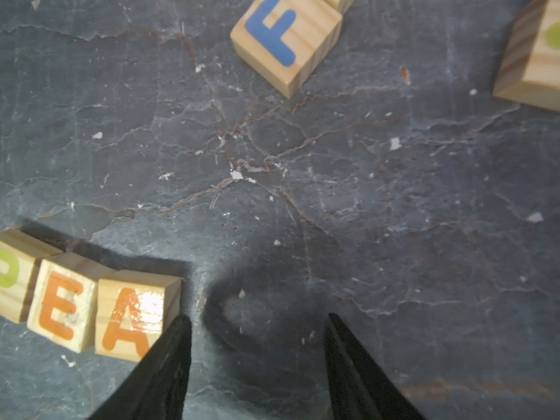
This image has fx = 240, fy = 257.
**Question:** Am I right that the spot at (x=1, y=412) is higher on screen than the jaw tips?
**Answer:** No

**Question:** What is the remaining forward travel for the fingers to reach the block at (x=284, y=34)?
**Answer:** Roughly 0.042 metres

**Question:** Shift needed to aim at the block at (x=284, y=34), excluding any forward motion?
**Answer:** Right 0.009 metres and up 0.097 metres

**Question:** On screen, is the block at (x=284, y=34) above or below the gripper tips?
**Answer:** Above

